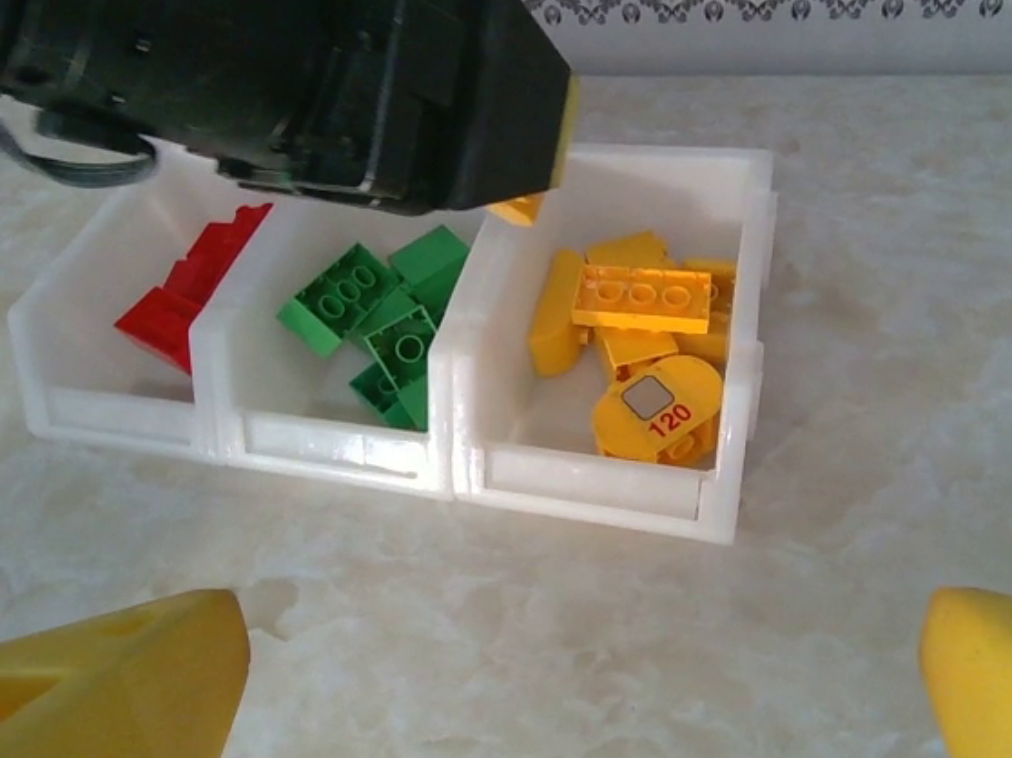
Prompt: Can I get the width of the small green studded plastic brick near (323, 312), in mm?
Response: Probably around 30 millimeters.

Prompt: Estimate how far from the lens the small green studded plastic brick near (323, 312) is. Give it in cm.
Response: 35.1 centimeters.

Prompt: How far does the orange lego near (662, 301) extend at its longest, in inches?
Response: 2.5 inches end to end.

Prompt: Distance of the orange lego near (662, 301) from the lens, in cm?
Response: 33.5 centimeters or so.

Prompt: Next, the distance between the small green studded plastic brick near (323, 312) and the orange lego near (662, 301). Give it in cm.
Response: They're about 16.6 centimeters apart.

